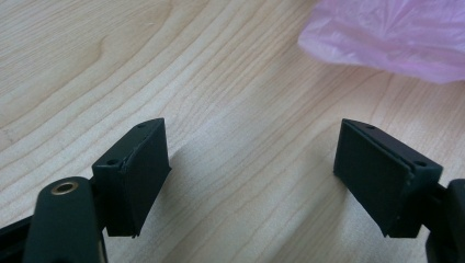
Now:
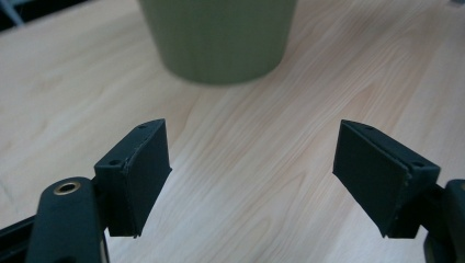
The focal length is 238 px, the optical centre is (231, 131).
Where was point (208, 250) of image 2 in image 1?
[252, 161]
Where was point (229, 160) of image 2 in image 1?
[278, 45]
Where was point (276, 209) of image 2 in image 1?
[352, 114]
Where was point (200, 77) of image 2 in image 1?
out of view
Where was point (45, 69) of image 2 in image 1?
out of view
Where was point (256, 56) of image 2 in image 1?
out of view
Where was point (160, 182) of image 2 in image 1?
on the gripper
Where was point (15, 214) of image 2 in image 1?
out of view
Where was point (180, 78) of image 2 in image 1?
out of view
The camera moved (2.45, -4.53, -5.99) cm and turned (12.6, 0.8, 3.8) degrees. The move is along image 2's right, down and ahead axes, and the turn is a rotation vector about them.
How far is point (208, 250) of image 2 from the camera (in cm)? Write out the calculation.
Same point in image 1: (252, 161)
Lens distortion: small
Without the rotation = (252, 161) rotated by (-12.6, -0.8, -3.8) degrees = (254, 215)
Parallax in x = 254 - 208 = 46 px
Pixels from centre = 254 - 231 = 23 px
Depth = (focal length × move right - pixels from centre × move ahead) / parallax = (238 × 2.45 - 23 × (-5.99)) / 46 = (583.1 - (-137.77)) / 46 = 720.87 / 46 = 15.7 cm
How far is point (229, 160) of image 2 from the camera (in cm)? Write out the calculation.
Same point in image 1: (278, 45)
Lens distortion: small
Without the rotation = (278, 45) rotated by (-12.6, -0.8, -3.8) degrees = (268, 98)
Parallax in y = 98 - 160 = -62 px
Pixels from centre = 98 - 131 = -33 px
Depth = (focal length × move down - pixels from centre × move ahead) / parallax = (238 × (-4.53) - (-33) × (-5.99)) / (-62) = (-1078.14 - 197.67) / (-62) = -1275.81 / (-62) = 20.6 cm
